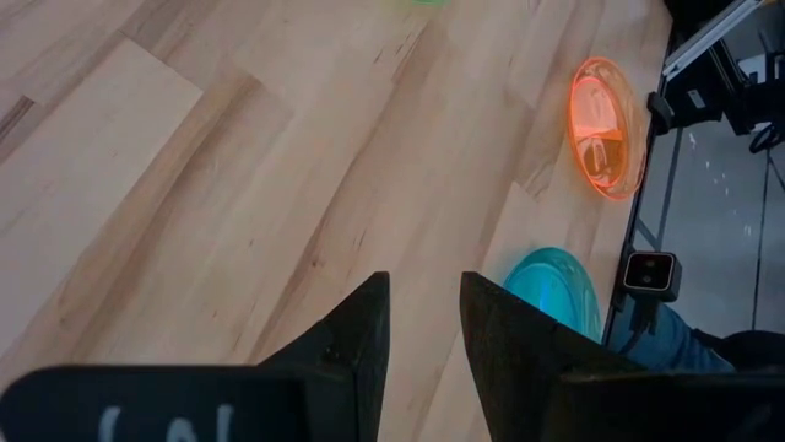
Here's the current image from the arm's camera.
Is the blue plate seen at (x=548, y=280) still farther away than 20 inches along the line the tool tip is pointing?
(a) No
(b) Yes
a
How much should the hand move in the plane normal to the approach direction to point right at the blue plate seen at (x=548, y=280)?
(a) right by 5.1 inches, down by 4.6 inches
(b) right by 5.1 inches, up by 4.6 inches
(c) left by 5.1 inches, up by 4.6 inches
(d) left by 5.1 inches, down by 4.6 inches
a
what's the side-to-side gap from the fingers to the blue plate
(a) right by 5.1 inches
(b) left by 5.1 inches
a
